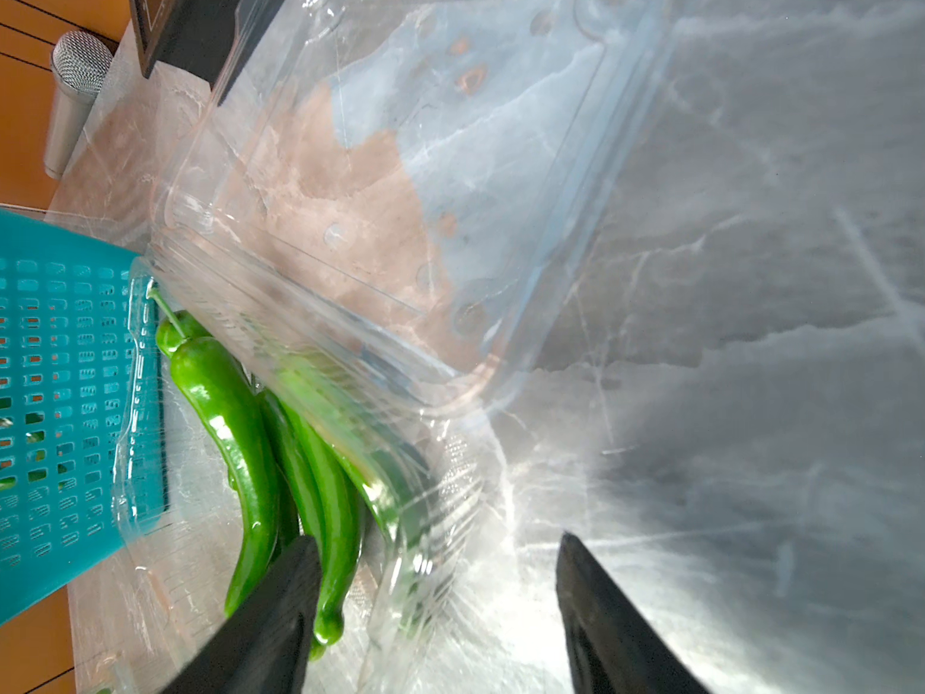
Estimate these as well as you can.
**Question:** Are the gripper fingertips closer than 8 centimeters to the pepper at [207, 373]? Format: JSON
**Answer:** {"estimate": false}

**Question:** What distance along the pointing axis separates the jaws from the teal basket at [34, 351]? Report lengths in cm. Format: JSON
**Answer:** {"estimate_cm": 14.8}

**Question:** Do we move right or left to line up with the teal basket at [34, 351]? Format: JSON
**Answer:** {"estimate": "left"}

